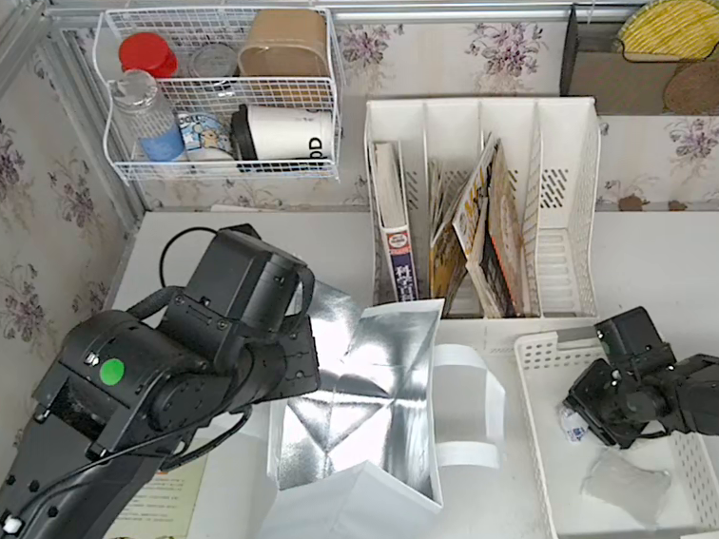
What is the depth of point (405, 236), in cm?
87.0
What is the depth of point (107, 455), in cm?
37.7
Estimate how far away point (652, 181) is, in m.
1.24
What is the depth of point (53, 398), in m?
0.39
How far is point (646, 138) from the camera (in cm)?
117.3
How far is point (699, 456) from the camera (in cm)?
86.0
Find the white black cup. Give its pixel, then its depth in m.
(262, 132), 0.951 m
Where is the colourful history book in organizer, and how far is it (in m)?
(504, 279), 0.954 m
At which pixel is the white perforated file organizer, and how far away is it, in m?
(480, 202), 0.956 m
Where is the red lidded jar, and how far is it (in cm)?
(147, 51), 93.1 cm
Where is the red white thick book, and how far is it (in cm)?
(397, 231), 86.3 cm
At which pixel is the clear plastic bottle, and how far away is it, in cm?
(153, 126), 92.9 cm
